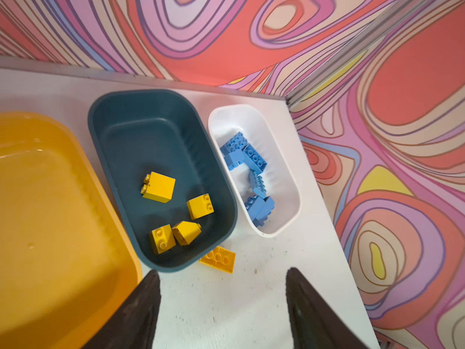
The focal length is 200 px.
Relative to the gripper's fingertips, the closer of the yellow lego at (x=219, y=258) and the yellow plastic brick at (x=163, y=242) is the yellow plastic brick.
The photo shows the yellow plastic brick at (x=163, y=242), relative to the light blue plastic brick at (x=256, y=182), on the left.
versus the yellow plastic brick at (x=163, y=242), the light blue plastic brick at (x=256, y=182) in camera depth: farther
